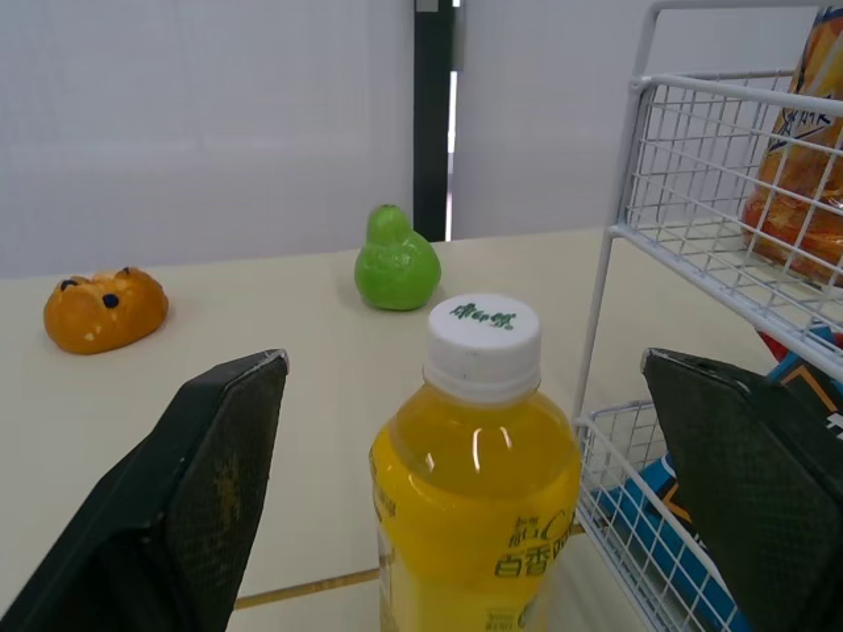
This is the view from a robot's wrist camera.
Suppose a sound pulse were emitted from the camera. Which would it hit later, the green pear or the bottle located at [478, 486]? the green pear
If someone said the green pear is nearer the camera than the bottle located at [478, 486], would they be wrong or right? wrong
